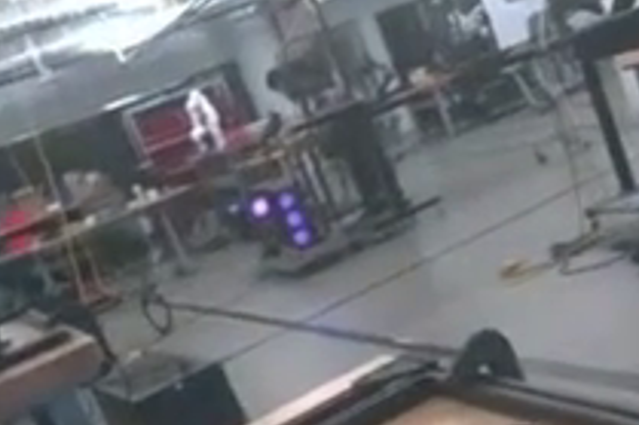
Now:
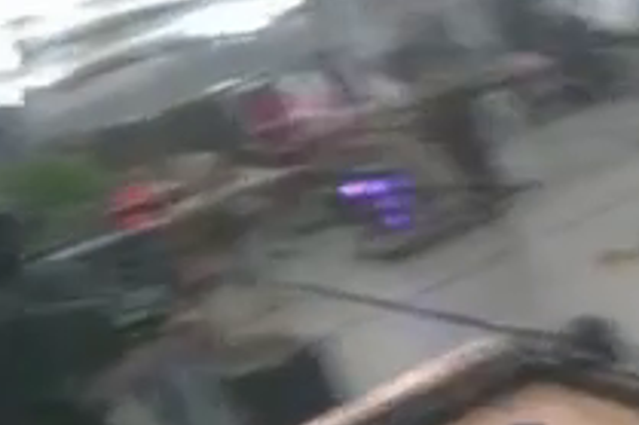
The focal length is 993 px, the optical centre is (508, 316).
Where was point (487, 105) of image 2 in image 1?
[387, 122]
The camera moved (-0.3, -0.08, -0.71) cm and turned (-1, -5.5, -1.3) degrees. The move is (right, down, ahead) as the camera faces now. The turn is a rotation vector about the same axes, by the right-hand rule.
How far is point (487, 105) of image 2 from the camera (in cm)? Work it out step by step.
Match in image 1: (387, 122)
Lens distortion: small
Corrected for the turn = (387, 122) rotated by (1, 5.5, 1.3) degrees = (487, 104)
Disparity in y = 104 − 105 = -1 px, too small to triangulate
Depth by eye ≈ 433.7 cm
